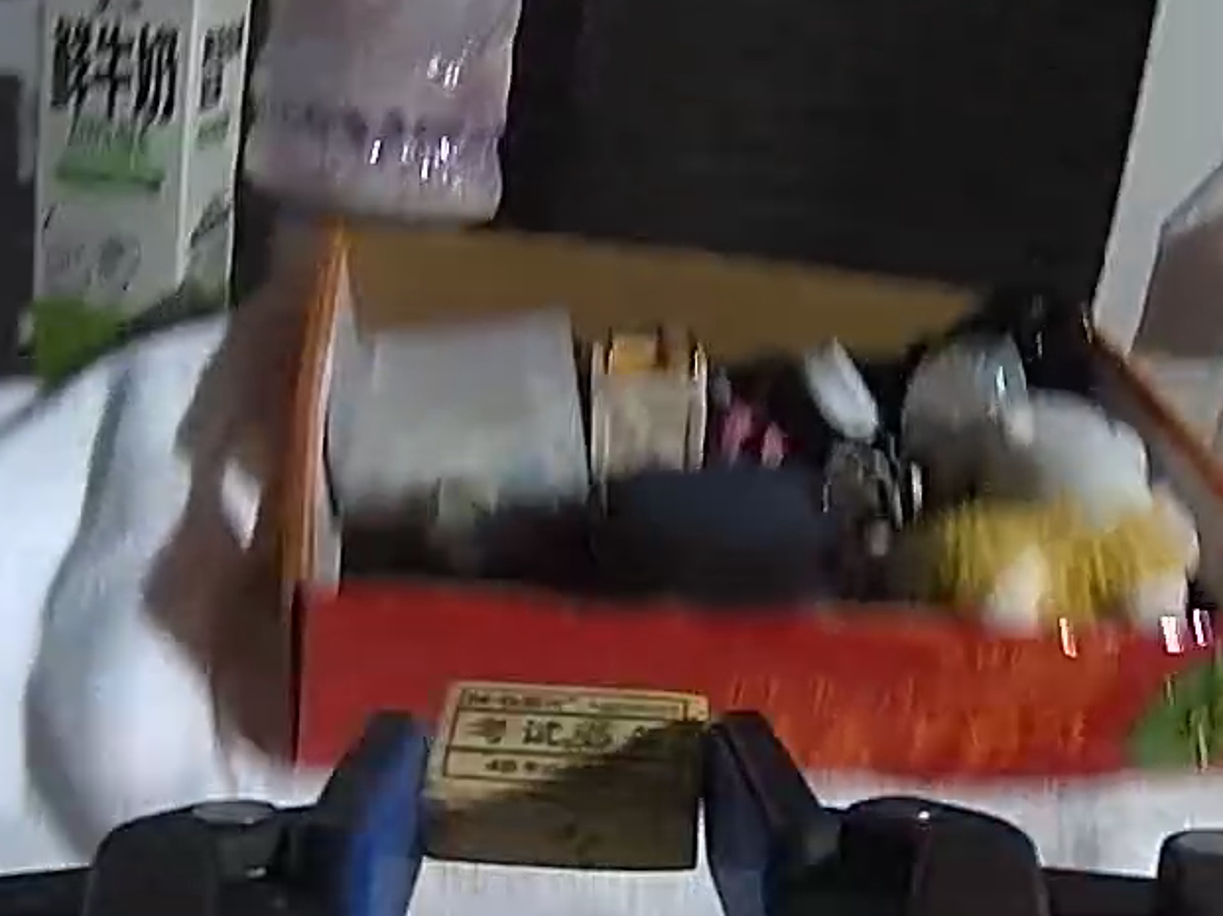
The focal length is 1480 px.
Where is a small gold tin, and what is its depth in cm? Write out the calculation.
Location: (572, 777)
Edge pixels: (560, 870), (571, 689)
Size in the image = √((571 − 560)² + (870 − 689)²) = 181 px
True size ≈ 1.8 cm
Distance from the camera = focal length × true size / size in the image = 1480 × 1.8 / 181 = 14.7 cm
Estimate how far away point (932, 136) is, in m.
0.63
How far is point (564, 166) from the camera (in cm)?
64.6
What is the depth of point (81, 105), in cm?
59.1
